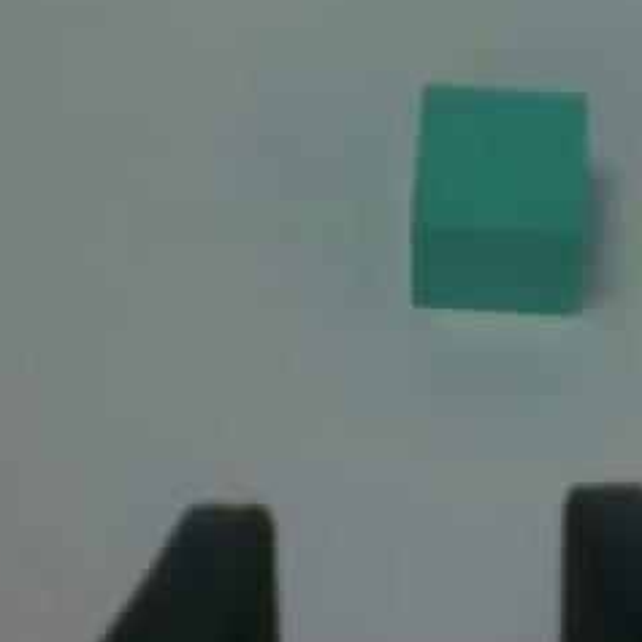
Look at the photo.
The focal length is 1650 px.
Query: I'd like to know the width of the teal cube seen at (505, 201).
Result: 42 millimetres
